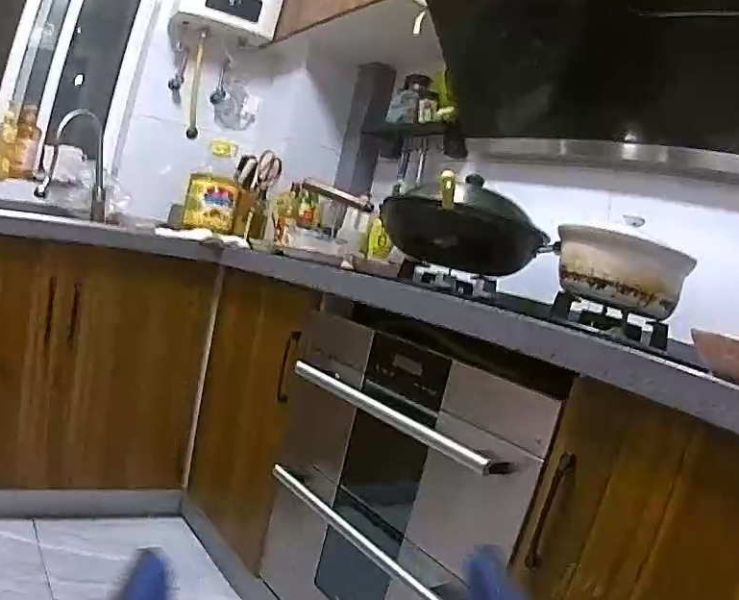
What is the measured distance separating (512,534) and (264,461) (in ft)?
2.17

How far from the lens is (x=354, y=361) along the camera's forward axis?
102.4 centimetres

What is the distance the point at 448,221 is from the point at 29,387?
1.03 m

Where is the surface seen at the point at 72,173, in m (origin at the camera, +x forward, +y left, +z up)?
(1.664, 0.905, 0.432)

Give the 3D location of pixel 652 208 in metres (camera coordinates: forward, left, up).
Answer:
(1.204, -0.627, 0.226)

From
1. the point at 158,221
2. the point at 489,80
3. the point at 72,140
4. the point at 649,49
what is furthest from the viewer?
the point at 158,221

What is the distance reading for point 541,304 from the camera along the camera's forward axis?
1.28 metres

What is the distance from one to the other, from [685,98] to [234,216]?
1.34 m

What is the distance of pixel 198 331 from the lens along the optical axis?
4.945 feet

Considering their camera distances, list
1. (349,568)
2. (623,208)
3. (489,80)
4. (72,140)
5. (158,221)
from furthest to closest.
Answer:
1. (158,221)
2. (72,140)
3. (489,80)
4. (623,208)
5. (349,568)

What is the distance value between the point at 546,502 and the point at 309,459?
1.790 feet

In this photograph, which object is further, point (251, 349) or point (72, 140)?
point (72, 140)

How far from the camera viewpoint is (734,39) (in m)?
0.88

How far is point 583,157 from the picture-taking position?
4.301 feet

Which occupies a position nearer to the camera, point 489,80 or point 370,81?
point 489,80

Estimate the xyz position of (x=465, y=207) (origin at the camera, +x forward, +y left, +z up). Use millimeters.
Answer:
(1115, -183, 180)

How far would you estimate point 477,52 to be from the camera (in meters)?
1.39

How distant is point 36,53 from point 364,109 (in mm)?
1144

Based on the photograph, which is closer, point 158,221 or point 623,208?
point 623,208

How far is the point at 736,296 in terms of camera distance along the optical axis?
1.02 meters

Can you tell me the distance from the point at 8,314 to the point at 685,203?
1531mm

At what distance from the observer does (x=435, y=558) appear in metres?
0.80

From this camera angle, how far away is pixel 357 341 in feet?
3.35
